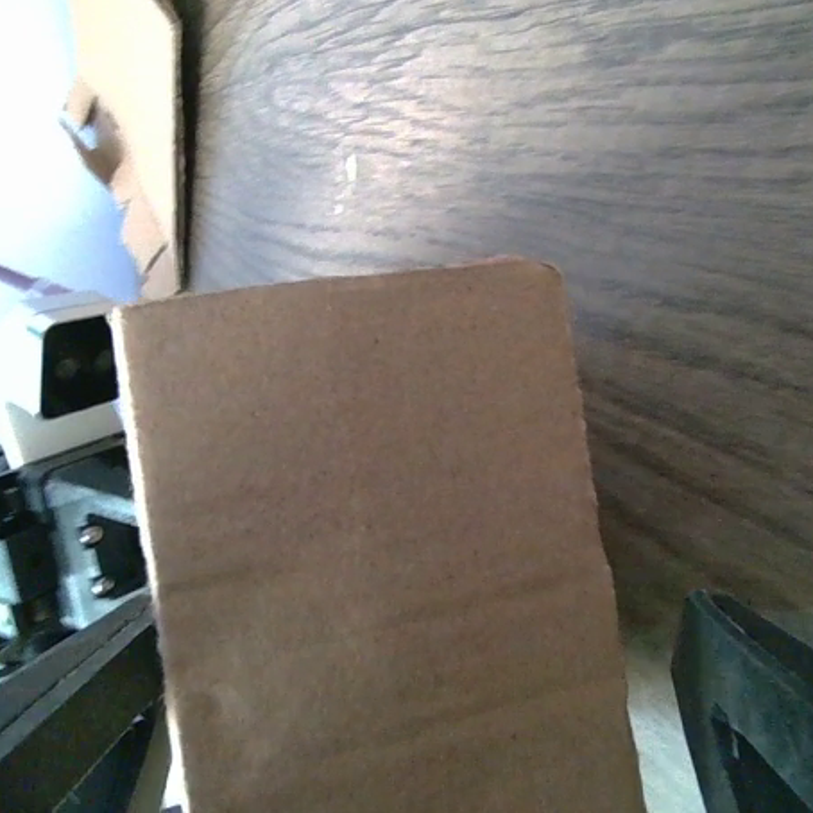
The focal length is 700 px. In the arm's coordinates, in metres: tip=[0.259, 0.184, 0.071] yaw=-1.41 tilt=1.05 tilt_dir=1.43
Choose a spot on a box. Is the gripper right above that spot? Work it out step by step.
Box: pixel (373, 547)
Spot straight below the gripper: (731, 541)
Error right in the image ≈ 0.010 m (as if seen from straight overhead; perspective puts the point's pixel left of the landing spot)
Error up in the image ≈ 0.020 m
Image right, in the arm's axes = (cos(yaw), sin(yaw)) = (cos(-1.41), sin(-1.41)) = (0.160, -0.987)
Image up, in the arm's axes = (-sin(yaw), cos(yaw)) = (0.987, 0.160)
Move = error right · image right + error up · image up = 0.010 · (0.160, -0.987) + 0.020 · (0.987, 0.160) = (0.021, -0.007) m
New position = tip + move = (0.259, 0.184) + (0.021, -0.007) = (0.280, 0.177) m
Length of the move = √(0.021² + (-0.007)²) = 0.022 m
Lined up (within 0.02 m)? 0.022 ≥ 0.02, so no
